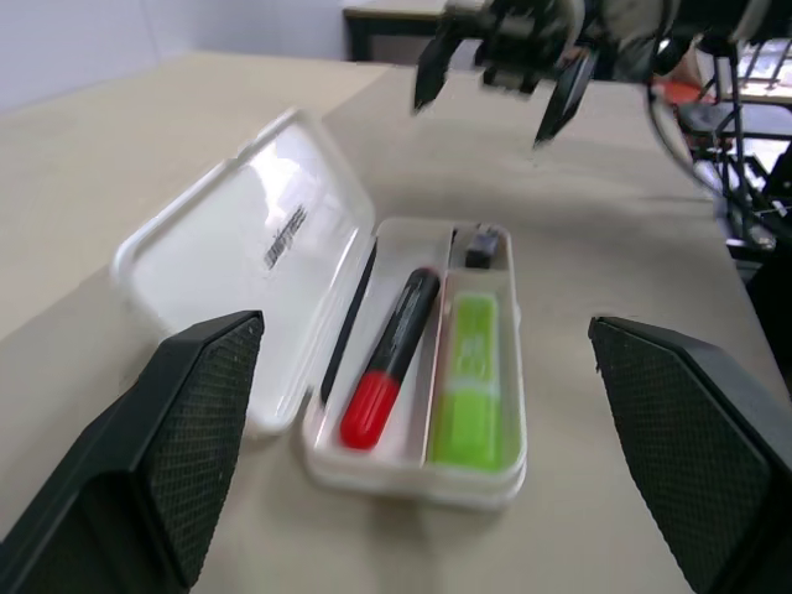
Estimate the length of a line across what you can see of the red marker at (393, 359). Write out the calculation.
Physical span ≈ 1.7 cm
Edges: (375, 351), (407, 366)
Apparent span = sqrt((407 - 375)^2 + (366 - 351)^2) = 35 px
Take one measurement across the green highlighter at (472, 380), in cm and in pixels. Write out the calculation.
Physical span ≈ 2.6 cm
Edges: (443, 379), (499, 381)
Apparent span = sqrt((499 - 443)^2 + (381 - 379)^2) = 56 px
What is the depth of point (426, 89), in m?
0.318
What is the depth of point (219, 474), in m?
0.077
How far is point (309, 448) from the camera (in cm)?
19.9
